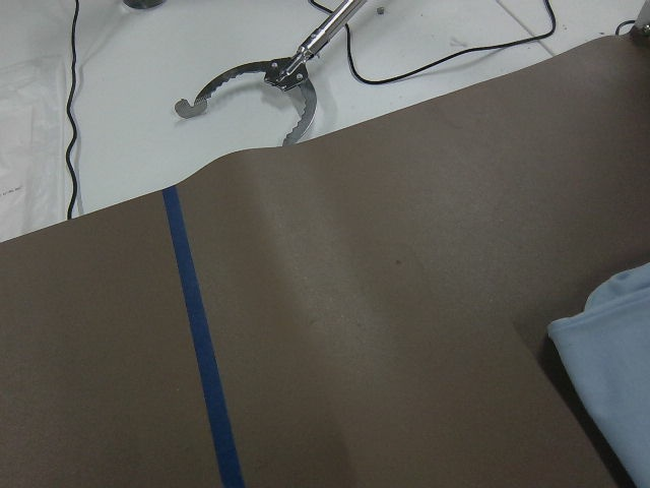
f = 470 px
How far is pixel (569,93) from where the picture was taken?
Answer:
33.5 cm
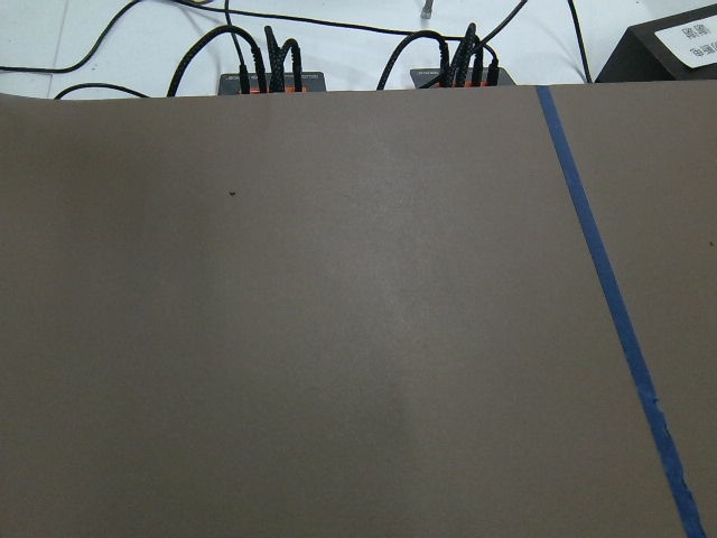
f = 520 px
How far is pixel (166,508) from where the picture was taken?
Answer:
23.3 cm
